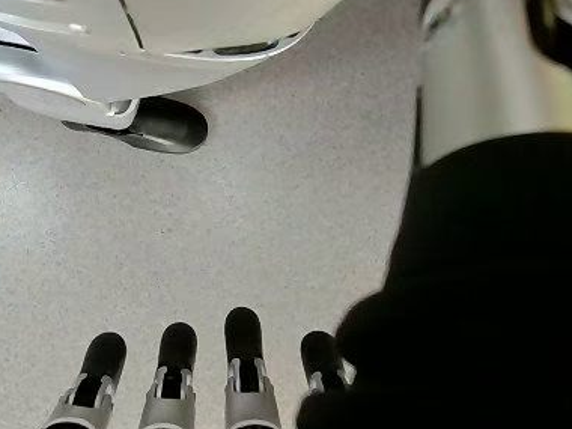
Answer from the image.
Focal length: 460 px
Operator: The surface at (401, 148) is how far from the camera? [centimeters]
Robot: 66.3 cm
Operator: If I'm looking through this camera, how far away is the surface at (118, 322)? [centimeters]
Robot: 60.7 cm
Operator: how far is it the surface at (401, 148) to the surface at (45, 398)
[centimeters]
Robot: 59.9 cm
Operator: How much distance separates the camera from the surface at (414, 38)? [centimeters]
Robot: 65.3 cm
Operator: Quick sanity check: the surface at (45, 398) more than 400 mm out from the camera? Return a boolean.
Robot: true
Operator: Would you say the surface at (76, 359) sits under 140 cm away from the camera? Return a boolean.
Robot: true
